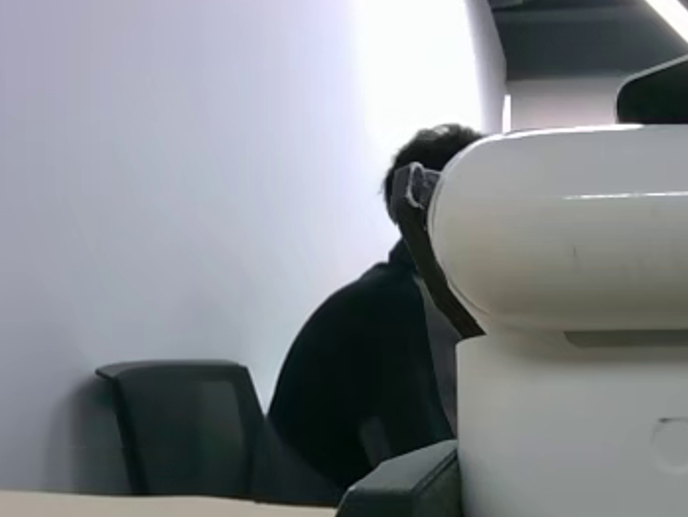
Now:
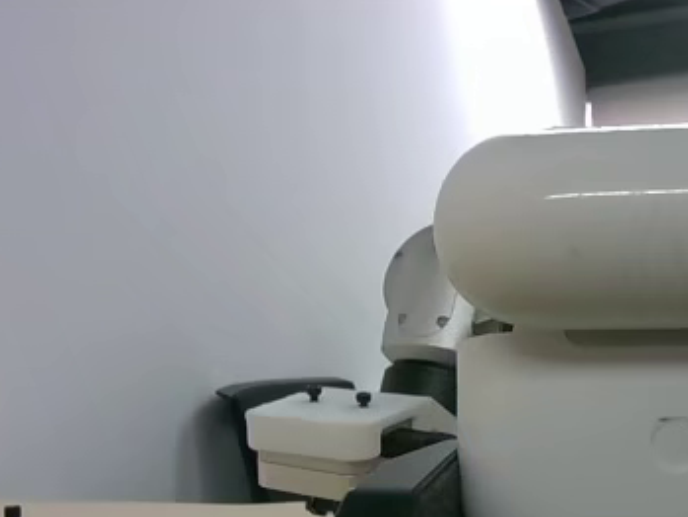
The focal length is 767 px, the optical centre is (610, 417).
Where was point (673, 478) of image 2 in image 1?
moved
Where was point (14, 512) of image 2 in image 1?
out of view
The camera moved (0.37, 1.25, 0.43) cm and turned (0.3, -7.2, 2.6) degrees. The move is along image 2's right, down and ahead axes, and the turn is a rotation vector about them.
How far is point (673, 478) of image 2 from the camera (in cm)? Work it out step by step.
Same point in image 1: it moved, so can't triangulate
Depth ≈ 8.7 cm
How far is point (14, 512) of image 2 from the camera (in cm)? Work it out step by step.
Same point in image 1: out of view, so can't triangulate
Depth ≈ 50.9 cm
